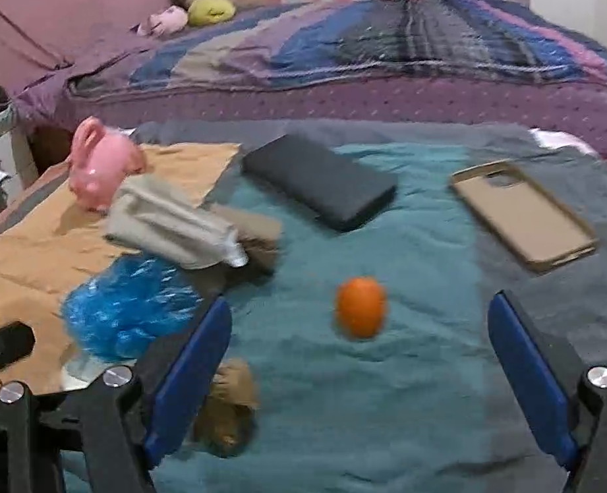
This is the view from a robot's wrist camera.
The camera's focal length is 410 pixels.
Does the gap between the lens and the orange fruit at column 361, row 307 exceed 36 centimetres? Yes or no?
no

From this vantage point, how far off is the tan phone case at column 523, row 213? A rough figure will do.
30 centimetres

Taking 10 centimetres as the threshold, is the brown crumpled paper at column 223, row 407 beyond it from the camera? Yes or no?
yes

